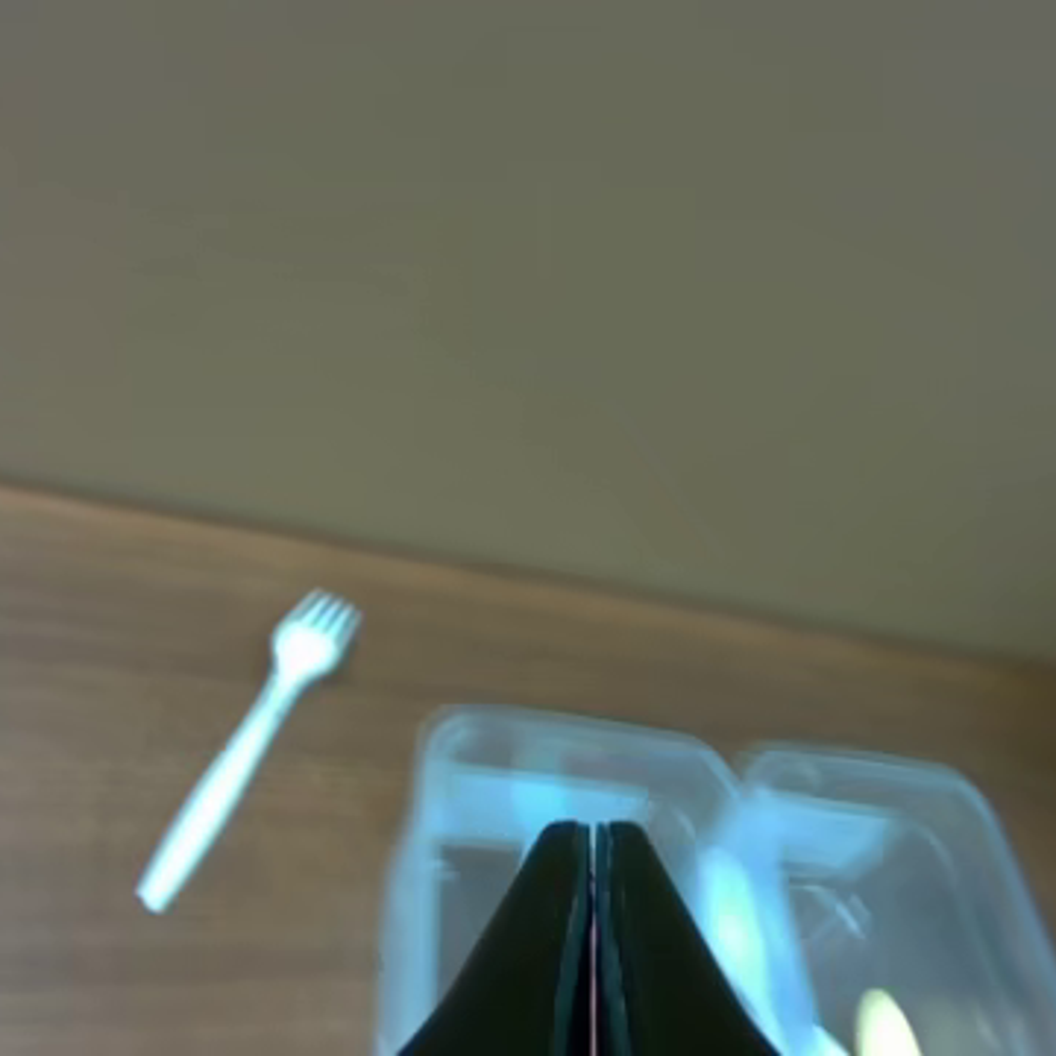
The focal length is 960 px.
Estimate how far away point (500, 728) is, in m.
0.37
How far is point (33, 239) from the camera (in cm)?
38.4
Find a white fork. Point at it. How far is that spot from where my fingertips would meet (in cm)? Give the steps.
Where the fingertips would meet: pixel (593, 867), depth ≈ 9.5 cm
White fork: pixel (312, 640), depth ≈ 47.0 cm
Ahead = object depth - fingertip depth = 47.0 - 9.5 = 37.5 cm
Right of the fingertips ≈ -14.3 cm
Down from the fingertips ≈ 2.1 cm
Total distance = √(ahead² + right² + down²) = √(37.5² + (-14.3)² + 2.1²) = 40.2 cm
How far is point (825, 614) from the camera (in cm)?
63.7
